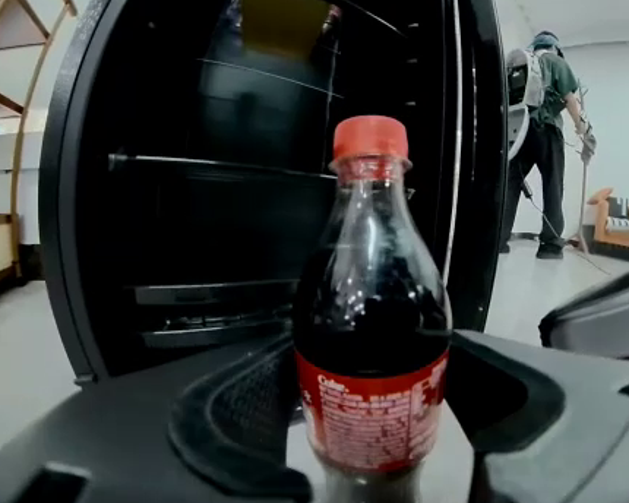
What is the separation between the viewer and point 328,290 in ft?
0.217

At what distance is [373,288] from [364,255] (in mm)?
10

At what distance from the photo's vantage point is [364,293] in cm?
6.0

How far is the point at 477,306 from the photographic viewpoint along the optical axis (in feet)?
0.661

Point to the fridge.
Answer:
[271,151]

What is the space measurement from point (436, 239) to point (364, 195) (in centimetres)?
19.7

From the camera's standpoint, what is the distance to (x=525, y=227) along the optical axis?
5.864 ft

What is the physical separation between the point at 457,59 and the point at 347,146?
0.834ft

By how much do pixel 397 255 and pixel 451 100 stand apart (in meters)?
0.242

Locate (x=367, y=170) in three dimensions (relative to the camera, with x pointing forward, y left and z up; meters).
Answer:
(0.068, -0.017, 0.027)

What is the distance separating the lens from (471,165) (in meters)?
0.184

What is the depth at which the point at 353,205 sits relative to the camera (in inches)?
2.73

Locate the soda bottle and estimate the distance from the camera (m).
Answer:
(370, 356), 0.057 m

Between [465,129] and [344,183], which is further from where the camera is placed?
[465,129]

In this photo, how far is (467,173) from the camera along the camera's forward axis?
18.9cm

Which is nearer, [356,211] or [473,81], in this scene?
[356,211]

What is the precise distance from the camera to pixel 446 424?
7.58 inches

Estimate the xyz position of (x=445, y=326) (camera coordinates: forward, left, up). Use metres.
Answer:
(0.063, -0.042, -0.026)

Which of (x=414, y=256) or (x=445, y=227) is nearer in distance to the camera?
(x=414, y=256)
